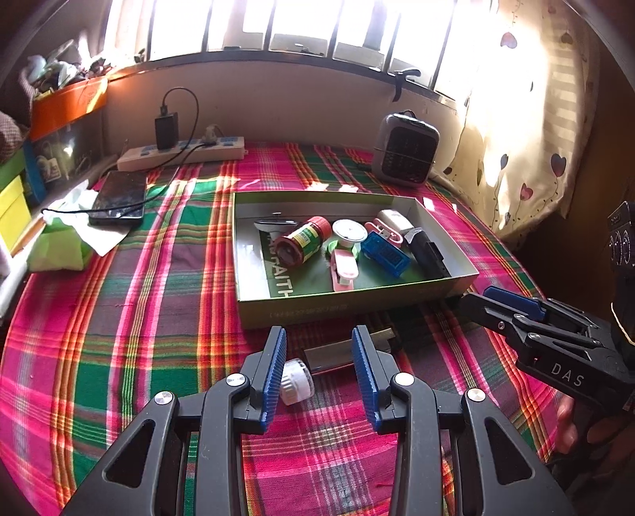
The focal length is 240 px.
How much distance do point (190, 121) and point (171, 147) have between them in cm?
11.9

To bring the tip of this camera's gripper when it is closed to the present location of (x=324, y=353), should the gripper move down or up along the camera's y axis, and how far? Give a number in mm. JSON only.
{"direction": "down", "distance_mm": 23}

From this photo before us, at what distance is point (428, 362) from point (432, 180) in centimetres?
48.3

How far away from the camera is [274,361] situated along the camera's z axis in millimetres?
92

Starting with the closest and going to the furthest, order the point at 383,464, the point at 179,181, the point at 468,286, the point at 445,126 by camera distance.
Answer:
the point at 383,464
the point at 468,286
the point at 179,181
the point at 445,126

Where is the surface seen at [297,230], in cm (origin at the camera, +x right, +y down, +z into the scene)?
(-1.7, -3.6, 21.6)

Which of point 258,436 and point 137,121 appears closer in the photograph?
point 258,436

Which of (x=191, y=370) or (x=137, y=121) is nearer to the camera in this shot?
(x=191, y=370)

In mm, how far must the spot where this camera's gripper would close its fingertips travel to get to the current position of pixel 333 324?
64

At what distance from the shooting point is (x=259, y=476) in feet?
0.343

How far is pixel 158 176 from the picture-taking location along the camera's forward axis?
32.5 cm

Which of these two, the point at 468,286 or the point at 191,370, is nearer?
the point at 191,370

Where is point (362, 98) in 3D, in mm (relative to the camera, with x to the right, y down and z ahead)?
(106, -401, 463)

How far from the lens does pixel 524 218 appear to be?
1.563 feet

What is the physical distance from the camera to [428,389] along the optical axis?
69 mm

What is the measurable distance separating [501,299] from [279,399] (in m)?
0.188

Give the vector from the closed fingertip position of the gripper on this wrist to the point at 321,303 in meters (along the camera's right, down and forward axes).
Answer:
(0.003, -0.011, 0.041)

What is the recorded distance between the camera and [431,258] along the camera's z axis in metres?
0.239

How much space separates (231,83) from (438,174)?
1.729 feet

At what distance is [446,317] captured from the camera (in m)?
0.218

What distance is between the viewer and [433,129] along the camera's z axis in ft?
1.176

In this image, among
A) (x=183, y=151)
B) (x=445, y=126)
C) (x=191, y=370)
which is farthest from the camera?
(x=445, y=126)

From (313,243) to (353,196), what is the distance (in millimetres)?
106

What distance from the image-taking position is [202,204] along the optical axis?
27.6 cm

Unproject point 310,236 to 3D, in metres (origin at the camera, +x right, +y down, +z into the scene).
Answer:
(-0.005, -0.030, 0.218)

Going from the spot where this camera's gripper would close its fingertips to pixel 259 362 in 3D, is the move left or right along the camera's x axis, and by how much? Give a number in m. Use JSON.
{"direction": "left", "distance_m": 0.022}

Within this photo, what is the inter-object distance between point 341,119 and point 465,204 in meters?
0.353
